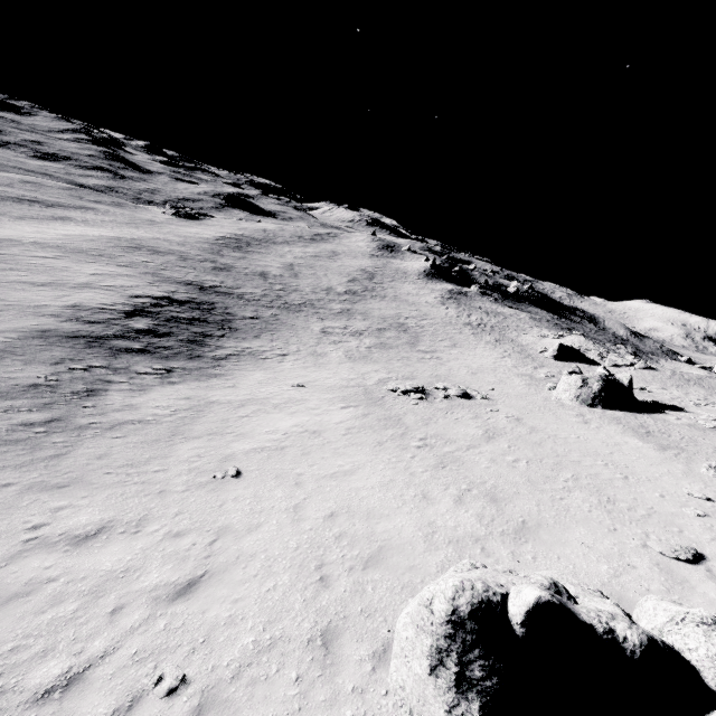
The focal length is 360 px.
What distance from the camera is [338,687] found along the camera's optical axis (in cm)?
604

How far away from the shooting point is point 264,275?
6209 cm

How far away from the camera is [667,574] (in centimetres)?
874

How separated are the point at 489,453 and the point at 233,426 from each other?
11433 mm

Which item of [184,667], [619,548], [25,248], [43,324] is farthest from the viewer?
[25,248]

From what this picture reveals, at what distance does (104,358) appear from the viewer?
20.3 meters

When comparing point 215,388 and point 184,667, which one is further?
point 215,388

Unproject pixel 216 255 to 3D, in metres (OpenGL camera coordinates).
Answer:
(-26.16, 18.93, -66.19)

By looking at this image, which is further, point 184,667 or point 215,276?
point 215,276

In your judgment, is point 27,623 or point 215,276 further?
point 215,276

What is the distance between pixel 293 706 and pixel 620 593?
7316 mm

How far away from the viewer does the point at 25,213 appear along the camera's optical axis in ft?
213

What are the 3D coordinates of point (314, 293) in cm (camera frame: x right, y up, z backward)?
(-717, 1071, -5962)

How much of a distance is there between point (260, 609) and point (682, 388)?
152 ft

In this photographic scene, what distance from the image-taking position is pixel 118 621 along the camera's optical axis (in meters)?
6.98

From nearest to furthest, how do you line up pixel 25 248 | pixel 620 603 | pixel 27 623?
1. pixel 27 623
2. pixel 620 603
3. pixel 25 248

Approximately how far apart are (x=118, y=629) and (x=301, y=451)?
8.27 m

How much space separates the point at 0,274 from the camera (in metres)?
28.0

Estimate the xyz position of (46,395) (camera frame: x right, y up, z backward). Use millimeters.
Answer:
(-13449, -1618, -15453)

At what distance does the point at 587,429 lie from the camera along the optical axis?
1933cm

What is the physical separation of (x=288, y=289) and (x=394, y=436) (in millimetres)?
45248

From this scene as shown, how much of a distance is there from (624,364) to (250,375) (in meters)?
43.8

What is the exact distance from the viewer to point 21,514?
30.5ft
